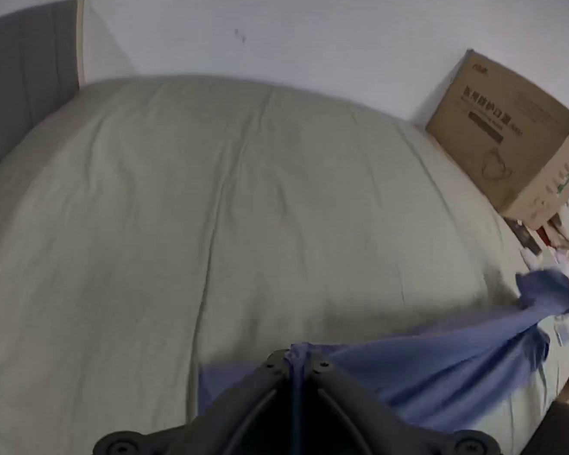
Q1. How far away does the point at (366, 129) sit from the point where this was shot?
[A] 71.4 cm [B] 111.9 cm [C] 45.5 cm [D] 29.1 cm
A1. A

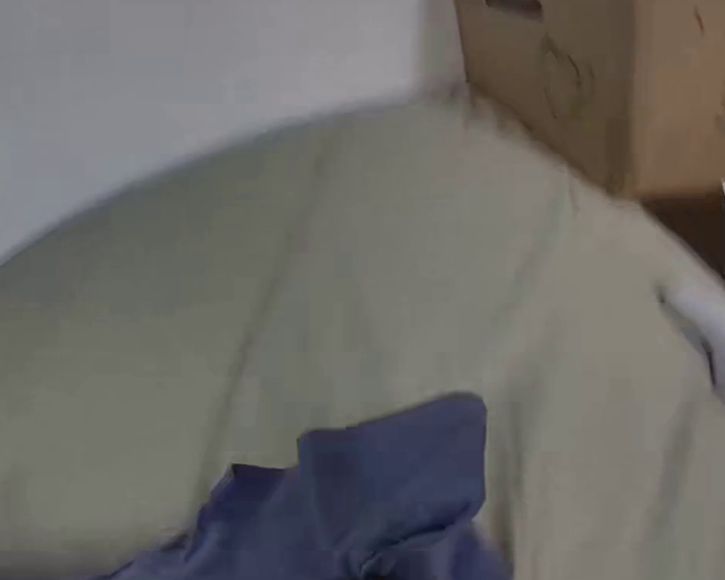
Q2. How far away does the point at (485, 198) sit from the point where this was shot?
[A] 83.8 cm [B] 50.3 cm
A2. B

